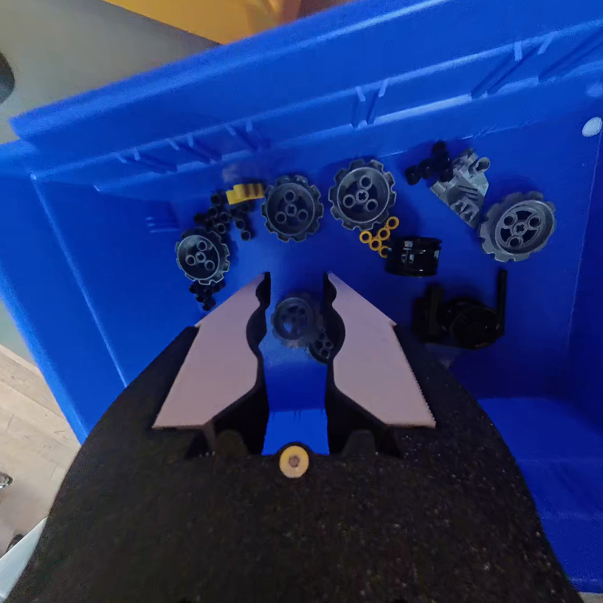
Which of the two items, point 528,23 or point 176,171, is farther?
point 176,171

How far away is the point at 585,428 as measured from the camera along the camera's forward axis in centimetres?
16.3

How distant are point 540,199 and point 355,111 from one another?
12.6 cm

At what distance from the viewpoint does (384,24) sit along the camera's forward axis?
60 millimetres

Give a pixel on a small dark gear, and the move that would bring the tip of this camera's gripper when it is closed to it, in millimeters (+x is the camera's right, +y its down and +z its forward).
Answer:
(295,319), offset (-4, 26, 9)

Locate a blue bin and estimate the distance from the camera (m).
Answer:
(326,107), 0.091 m

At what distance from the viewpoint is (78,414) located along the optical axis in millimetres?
114

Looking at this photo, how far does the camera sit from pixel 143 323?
150 mm

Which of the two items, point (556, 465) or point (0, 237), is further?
point (556, 465)

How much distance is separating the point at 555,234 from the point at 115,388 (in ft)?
0.878

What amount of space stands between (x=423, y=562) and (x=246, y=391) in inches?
1.92

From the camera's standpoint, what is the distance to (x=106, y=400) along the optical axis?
0.414 feet

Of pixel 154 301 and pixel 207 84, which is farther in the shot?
pixel 154 301

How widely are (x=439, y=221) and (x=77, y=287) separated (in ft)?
0.662

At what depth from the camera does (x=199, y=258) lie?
0.178 m

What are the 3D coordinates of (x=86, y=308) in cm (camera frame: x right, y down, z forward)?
(-10.3, 0.3, 12.1)

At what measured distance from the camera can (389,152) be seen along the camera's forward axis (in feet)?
0.486

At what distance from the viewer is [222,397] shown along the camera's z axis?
0.226 feet

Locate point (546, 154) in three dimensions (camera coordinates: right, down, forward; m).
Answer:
(0.139, -0.083, 0.144)
